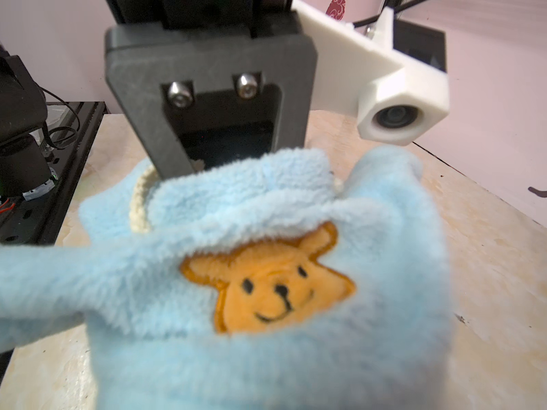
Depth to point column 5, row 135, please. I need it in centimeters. Roughly 20.1 cm
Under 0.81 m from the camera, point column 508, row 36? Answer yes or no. Yes
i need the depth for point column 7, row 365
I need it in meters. Roughly 0.167 m
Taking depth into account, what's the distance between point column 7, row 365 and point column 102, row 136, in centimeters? Roughly 35.5 cm
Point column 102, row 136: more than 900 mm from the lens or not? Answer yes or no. No
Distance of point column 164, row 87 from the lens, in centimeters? Roughly 6.3 cm
